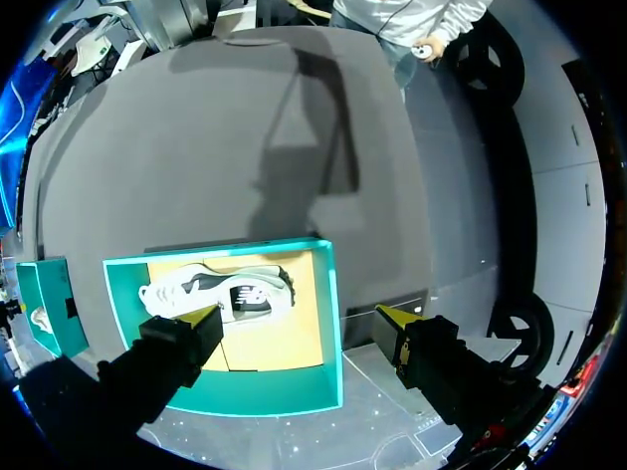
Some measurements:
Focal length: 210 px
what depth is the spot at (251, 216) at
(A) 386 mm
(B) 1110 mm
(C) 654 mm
(A) 386 mm
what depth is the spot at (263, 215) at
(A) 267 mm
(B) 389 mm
(B) 389 mm
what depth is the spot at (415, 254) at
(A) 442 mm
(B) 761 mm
(A) 442 mm
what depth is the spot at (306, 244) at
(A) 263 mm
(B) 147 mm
(A) 263 mm
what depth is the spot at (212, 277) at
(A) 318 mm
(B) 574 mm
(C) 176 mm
(A) 318 mm
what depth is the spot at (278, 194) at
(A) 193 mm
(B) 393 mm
(B) 393 mm
